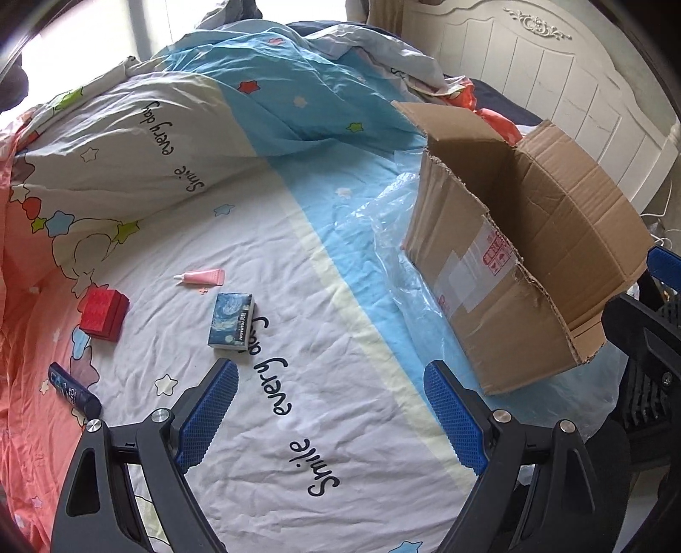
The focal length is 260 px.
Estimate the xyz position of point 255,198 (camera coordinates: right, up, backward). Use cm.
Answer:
(-12.0, 14.7, -38.8)

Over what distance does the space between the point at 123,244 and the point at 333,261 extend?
14.40 inches

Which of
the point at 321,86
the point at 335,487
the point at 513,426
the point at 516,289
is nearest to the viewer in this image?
the point at 513,426

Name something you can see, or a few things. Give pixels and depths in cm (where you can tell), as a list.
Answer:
- rumpled quilt (192, 128): 30.3 cm
- blue starry tissue pack (231, 321): 26.1 cm
- pink tube (202, 277): 30.8 cm
- open cardboard box (507, 328): 18.3 cm
- dark blue tube (72, 389)
- clear plastic sheet (392, 238)

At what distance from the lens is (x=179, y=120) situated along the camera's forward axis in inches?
11.38

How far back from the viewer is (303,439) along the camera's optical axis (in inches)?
8.78

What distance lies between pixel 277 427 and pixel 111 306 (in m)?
0.264

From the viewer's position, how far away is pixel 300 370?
10.19 inches

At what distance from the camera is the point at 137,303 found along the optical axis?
0.958ft

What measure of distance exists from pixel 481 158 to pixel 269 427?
14.95 inches

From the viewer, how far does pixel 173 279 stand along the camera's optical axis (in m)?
0.312

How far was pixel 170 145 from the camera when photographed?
0.300 meters

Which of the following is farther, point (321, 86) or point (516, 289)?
point (321, 86)

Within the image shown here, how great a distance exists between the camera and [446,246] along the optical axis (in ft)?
0.775

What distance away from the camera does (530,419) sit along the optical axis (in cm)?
20.8

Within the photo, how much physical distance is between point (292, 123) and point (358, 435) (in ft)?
1.510

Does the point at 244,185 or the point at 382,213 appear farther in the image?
the point at 244,185

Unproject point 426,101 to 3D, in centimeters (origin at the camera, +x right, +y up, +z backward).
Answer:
(20.8, 41.4, -43.3)
